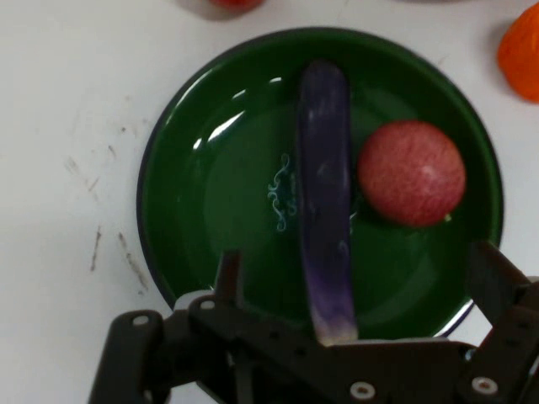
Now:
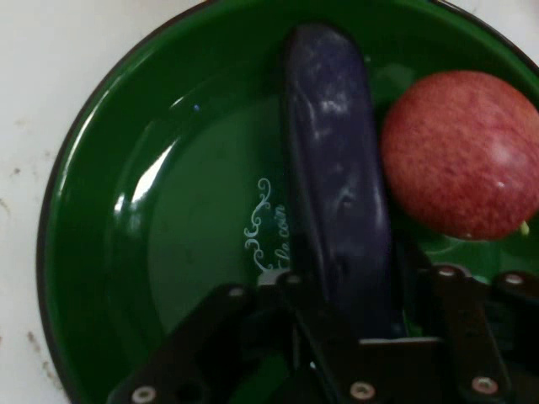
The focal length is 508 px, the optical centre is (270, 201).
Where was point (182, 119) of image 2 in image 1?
[236, 108]
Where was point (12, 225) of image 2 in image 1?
[116, 164]
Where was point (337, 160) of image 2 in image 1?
[333, 142]
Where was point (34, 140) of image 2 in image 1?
[136, 110]
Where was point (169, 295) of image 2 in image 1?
[214, 221]
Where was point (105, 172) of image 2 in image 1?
[183, 136]
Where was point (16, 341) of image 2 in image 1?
[110, 239]
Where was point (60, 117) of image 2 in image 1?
[155, 97]
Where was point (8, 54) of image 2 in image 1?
[125, 50]
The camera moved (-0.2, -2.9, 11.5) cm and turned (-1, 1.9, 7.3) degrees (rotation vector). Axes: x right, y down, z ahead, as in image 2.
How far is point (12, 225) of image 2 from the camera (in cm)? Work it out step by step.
Match in image 1: (116, 164)
Lens distortion: small
With the camera's turn undone = (116, 164) rotated by (1, -1.9, -7.3) degrees = (93, 176)
Parallax in x = 93 − 12 = 81 px
Pixels from centre = 93 − 270 = -177 px
Depth = (focal length × move right − pixels from centre × move ahead) / parallax = (508 × (-0.2) − (-177) × 11.5) / 81 = (-101.6 − (-2035.5)) / 81 = 1933.9 / 81 = 23.9 cm
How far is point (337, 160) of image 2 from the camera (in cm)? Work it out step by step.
Match in image 1: (333, 142)
Lens distortion: small
With the camera's turn undone = (333, 142) rotated by (1, -1.9, -7.3) degrees = (308, 127)
Parallax in y = 127 − 160 = -33 px
Pixels from centre = 127 − 201 = -74 px
Depth = (focal length × move down − pixels from centre × move ahead) / parallax = (508 × (-2.9) − (-74) × 11.5) / (-33) = (-1473.2 − (-851)) / (-33) = -622.2 / (-33) = 18.9 cm
